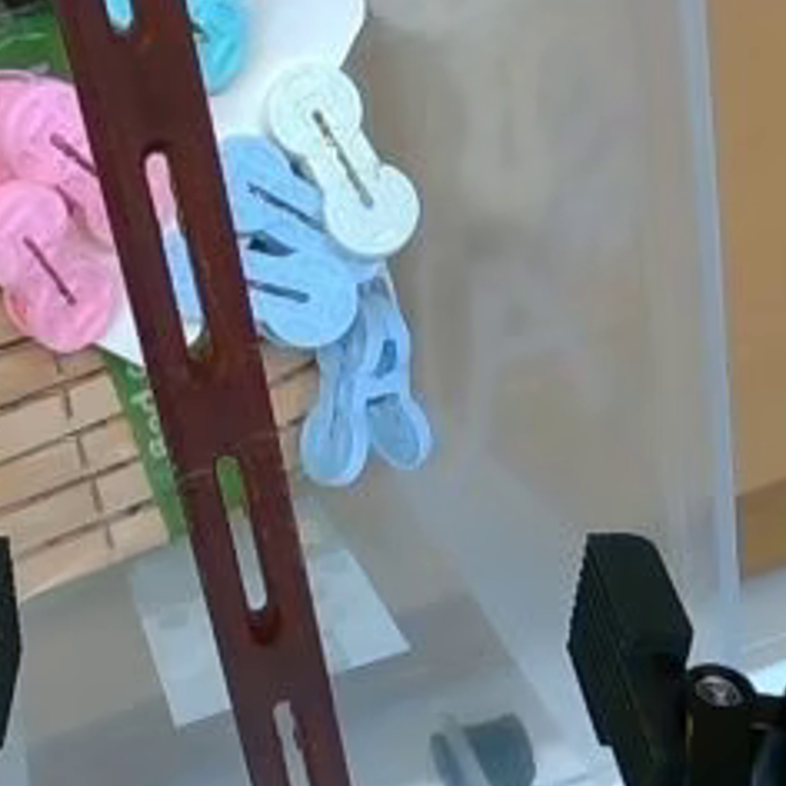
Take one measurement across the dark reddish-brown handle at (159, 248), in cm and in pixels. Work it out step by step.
True size ≈ 1.7 cm
Edge pixels: (120, 258), (229, 231)
Size in pixels = √((229 - 120)² + (258 - 231)²) = 112 px
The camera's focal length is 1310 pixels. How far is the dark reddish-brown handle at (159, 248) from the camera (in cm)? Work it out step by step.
Depth = focal length × true size / size in pixels = 1310 × 1.7 / 112 = 19.9 cm
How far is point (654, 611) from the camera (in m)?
0.164
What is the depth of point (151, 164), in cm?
19.8
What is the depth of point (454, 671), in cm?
32.6
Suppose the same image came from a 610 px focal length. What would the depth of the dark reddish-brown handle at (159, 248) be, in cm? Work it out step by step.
Depth = focal length × true size / size in pixels = 610 × 1.7 / 112 = 9.3 cm
